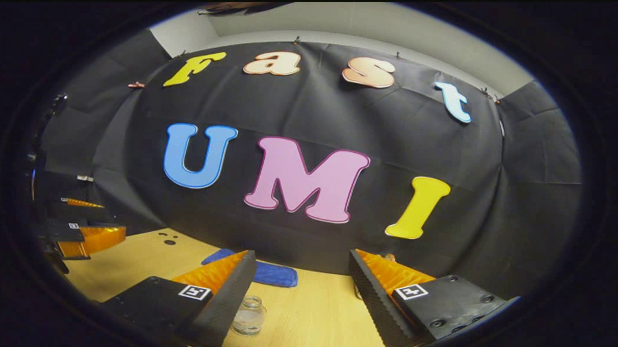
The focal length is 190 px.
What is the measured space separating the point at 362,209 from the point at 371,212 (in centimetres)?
3.6

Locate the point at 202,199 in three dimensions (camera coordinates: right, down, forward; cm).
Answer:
(-44.6, 11.2, 71.5)

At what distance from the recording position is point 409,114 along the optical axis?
0.645 m

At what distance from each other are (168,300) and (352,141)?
0.682 metres

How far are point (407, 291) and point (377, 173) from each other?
63.5 centimetres

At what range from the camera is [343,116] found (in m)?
0.668

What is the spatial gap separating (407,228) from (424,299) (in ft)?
2.343

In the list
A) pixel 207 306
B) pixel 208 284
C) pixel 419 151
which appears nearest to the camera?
pixel 207 306

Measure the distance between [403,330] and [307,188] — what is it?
2.094 feet

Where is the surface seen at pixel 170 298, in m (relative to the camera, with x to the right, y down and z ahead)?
(-0.063, 0.062, 0.051)

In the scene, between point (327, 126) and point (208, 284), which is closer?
point (208, 284)

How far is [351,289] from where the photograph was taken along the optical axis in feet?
2.080

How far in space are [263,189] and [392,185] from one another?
476 millimetres

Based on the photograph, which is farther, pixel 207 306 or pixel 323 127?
pixel 323 127

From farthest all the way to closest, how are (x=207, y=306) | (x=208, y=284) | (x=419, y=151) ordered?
1. (x=419, y=151)
2. (x=208, y=284)
3. (x=207, y=306)

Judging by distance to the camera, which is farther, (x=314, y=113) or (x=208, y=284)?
(x=314, y=113)

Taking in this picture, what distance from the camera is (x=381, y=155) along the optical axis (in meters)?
0.662

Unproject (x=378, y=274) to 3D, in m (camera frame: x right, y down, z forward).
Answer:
(0.045, 0.069, 0.099)

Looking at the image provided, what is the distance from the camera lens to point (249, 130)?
695 mm

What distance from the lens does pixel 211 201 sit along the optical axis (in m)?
0.715

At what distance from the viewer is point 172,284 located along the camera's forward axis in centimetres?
6.3

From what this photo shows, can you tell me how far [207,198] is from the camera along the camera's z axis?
71.4cm

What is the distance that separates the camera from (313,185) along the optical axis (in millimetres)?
678
